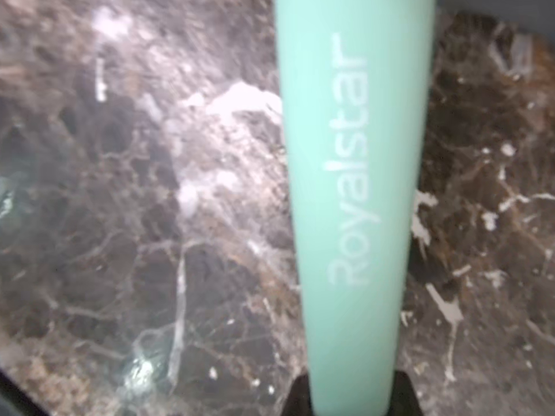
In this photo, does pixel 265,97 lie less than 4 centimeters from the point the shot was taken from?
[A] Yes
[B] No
B
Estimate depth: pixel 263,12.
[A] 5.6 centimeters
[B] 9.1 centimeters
B
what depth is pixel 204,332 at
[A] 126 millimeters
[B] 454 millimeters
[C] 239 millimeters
A
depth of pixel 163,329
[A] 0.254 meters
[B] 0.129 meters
B
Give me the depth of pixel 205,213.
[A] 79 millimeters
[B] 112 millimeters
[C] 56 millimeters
B
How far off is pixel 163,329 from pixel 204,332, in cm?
1.3 centimeters
